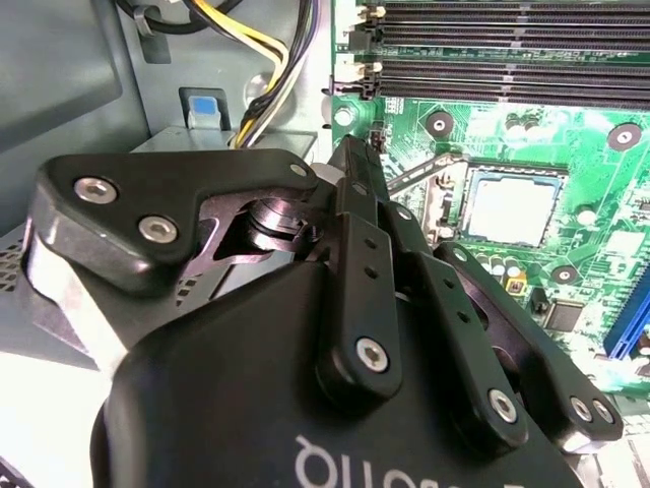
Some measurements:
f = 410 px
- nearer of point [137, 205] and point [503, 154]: Point [137, 205]
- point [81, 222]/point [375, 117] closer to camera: Point [81, 222]
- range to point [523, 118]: 17.2cm
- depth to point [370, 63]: 15.9cm
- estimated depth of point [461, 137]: 18.2cm
